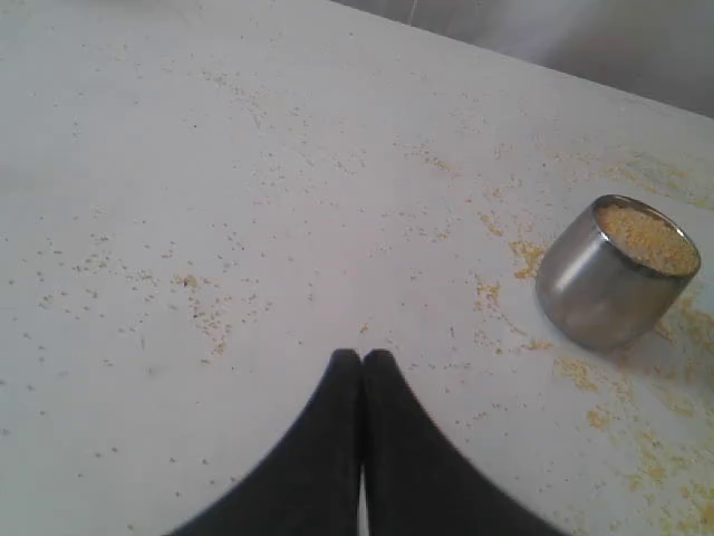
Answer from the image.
In order to align with the cup located at (616,285), should the arm translate left or right? -> right
What's the along-axis gap between the gripper tips and the cup located at (616,285)? -> 17.7 centimetres
